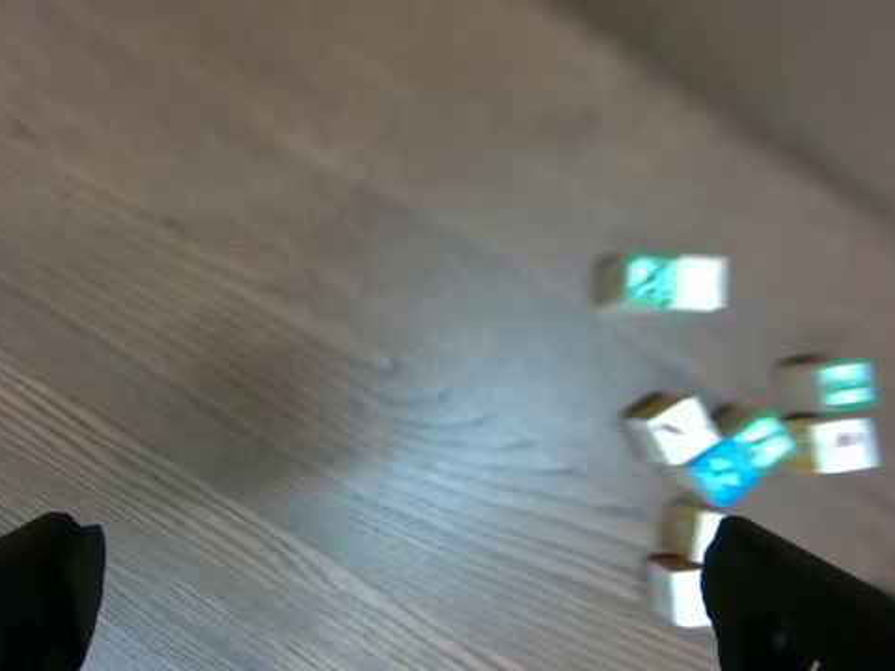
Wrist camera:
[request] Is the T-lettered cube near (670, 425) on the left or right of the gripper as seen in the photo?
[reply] right
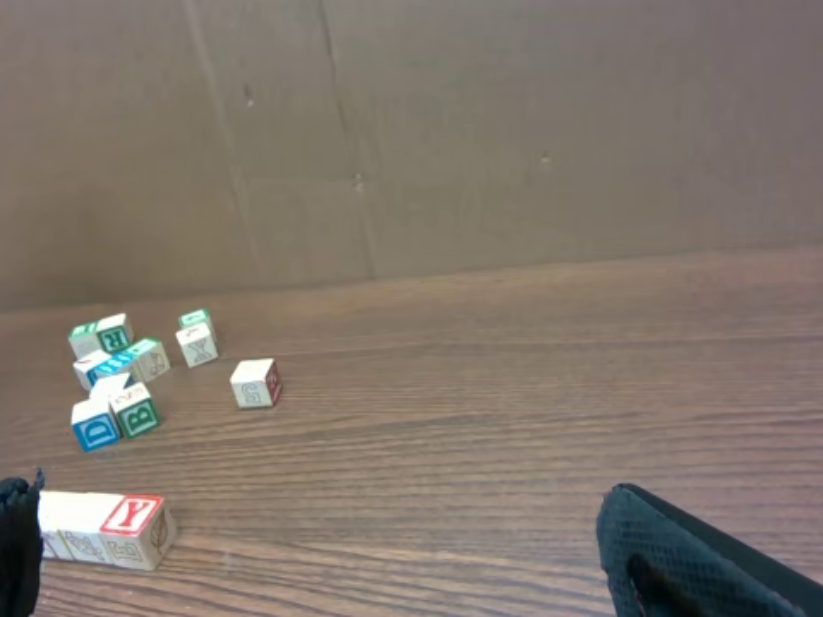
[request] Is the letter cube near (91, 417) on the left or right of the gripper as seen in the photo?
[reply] left
